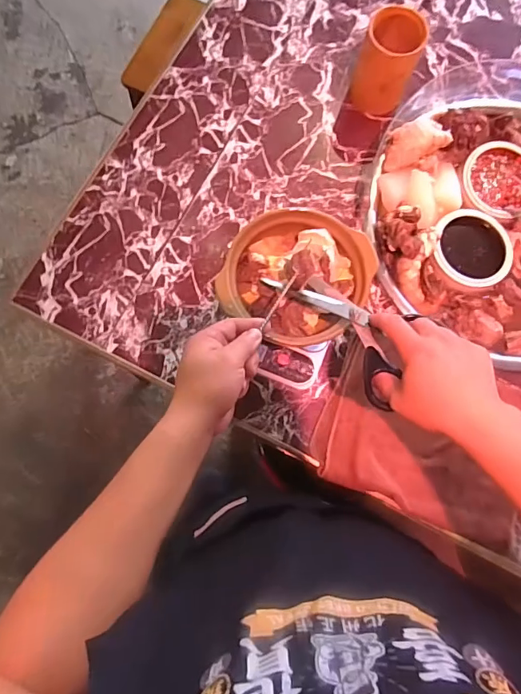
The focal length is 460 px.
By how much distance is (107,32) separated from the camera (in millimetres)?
1735

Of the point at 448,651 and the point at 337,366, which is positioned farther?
the point at 337,366

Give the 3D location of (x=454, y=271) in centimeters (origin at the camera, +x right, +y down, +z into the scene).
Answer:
(28.6, -11.3, 67.5)

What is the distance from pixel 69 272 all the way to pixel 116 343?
0.130 meters

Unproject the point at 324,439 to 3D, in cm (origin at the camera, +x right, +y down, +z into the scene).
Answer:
(8.8, 12.6, 63.3)

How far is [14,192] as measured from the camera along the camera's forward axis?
160.9 centimetres

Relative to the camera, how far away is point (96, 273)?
0.671 metres

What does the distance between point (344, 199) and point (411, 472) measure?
1.361ft

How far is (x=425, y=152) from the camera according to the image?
27.03 inches

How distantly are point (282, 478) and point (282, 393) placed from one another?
0.498 m

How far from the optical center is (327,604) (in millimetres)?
299

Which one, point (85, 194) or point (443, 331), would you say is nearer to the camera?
point (443, 331)

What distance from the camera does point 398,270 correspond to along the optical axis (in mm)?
684

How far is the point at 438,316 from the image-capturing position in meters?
0.676

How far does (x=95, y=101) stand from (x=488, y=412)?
1.804 metres

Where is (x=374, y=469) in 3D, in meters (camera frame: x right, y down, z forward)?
(0.153, 0.165, 0.622)

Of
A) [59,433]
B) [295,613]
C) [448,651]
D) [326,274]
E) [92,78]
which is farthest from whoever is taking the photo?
[92,78]

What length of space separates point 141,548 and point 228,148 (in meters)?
0.589

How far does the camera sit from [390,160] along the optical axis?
69.7 centimetres

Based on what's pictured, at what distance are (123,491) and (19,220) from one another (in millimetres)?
1508

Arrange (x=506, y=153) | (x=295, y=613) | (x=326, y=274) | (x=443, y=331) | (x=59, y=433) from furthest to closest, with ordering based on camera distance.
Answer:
(x=59, y=433) > (x=506, y=153) > (x=326, y=274) > (x=443, y=331) > (x=295, y=613)

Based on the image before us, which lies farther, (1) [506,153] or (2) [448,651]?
(1) [506,153]

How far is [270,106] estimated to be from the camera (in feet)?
2.418
